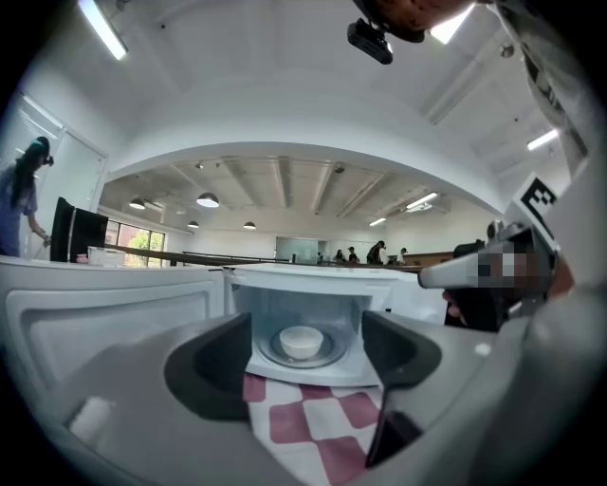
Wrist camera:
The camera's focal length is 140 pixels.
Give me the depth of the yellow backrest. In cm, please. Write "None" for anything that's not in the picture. None
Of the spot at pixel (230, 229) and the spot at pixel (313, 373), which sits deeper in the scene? The spot at pixel (230, 229).
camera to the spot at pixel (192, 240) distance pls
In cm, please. Around 507.8 centimeters.
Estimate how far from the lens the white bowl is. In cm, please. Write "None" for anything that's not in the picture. Around 27.9 centimeters.
